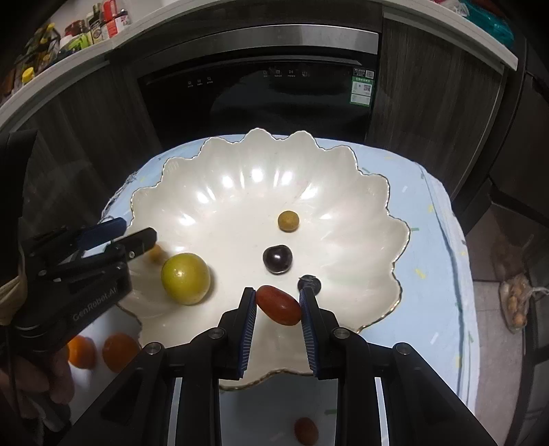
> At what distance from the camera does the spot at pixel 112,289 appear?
Around 8.5 centimeters.
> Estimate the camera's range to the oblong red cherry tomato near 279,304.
Around 10.7 centimeters.
